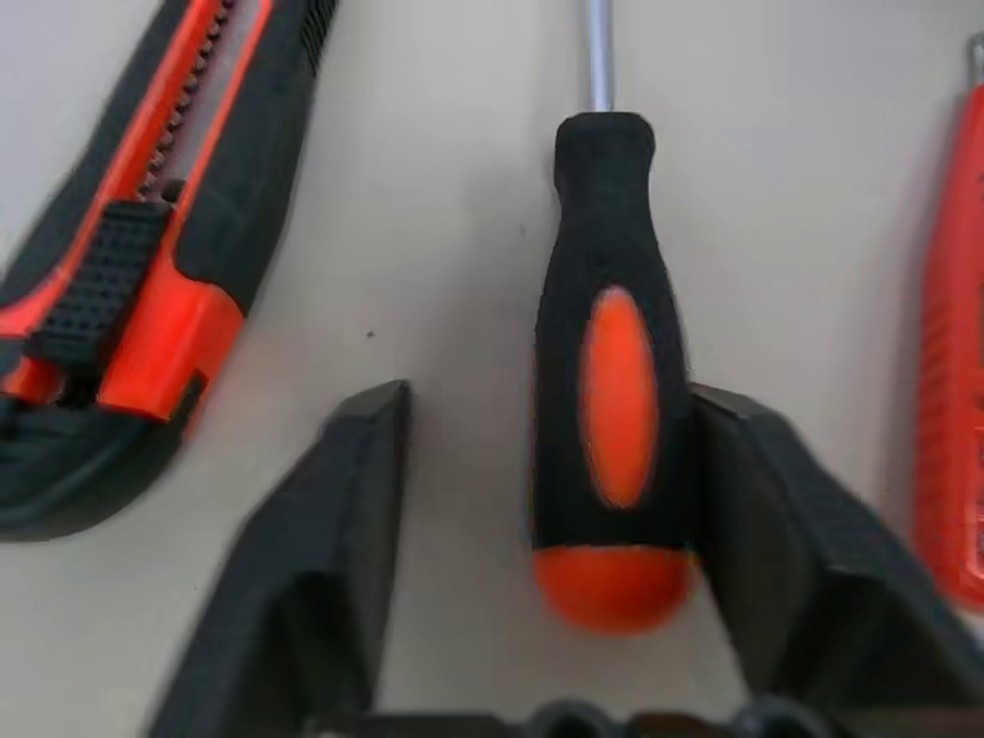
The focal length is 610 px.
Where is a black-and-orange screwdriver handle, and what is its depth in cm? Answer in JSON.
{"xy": [608, 402], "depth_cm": 8.4}
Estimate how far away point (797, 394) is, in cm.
10.0
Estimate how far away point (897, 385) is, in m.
0.10
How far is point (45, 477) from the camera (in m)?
0.09
